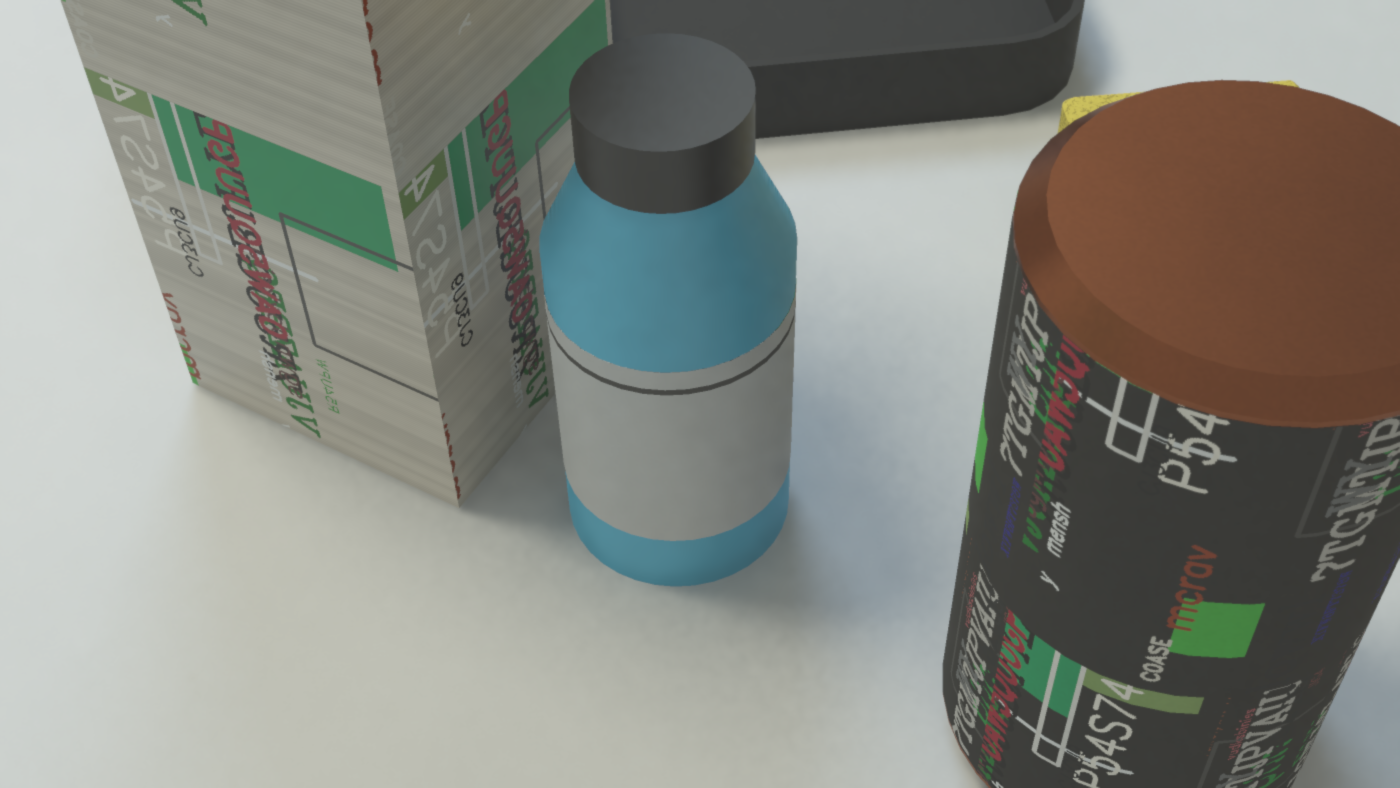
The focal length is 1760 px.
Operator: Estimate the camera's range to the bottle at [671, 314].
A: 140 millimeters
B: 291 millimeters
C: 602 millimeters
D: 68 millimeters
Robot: B
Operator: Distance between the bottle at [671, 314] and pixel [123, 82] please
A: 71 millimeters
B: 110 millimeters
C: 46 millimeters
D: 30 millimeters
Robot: B
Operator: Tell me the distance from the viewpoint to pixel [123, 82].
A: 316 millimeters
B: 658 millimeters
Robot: A
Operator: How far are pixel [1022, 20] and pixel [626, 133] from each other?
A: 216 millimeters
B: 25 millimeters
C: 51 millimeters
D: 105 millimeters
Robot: A
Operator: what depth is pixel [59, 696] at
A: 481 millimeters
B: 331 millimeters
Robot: B
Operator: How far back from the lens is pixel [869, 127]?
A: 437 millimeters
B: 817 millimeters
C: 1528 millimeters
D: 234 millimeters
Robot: A
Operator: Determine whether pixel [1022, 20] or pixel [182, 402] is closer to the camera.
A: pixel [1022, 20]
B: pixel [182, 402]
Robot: B
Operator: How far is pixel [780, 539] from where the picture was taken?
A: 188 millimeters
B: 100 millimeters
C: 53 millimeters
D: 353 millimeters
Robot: D
